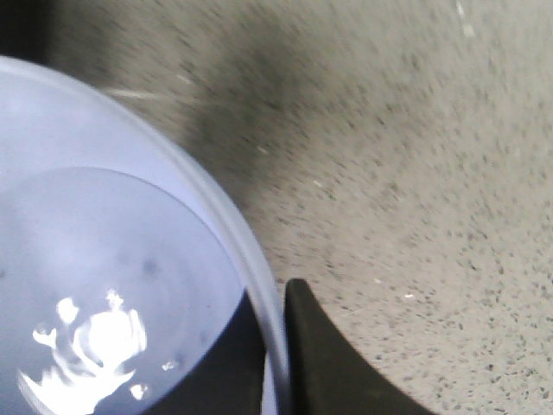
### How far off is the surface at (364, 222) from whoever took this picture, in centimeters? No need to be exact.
About 21 cm from the camera.

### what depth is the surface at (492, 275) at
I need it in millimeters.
The depth is 203 mm.

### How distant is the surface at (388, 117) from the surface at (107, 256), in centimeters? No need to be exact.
Around 14 cm, point to point.

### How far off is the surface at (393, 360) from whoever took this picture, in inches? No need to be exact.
The depth is 8 in.

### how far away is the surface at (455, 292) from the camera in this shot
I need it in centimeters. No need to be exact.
Looks like 20 cm.

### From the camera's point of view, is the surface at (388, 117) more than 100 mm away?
Yep.

